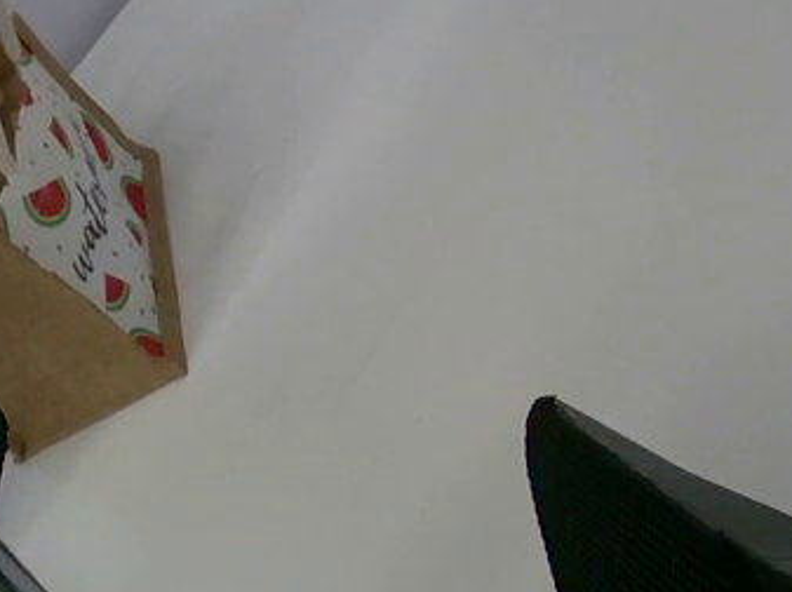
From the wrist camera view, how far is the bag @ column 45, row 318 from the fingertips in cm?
38.9 centimetres.
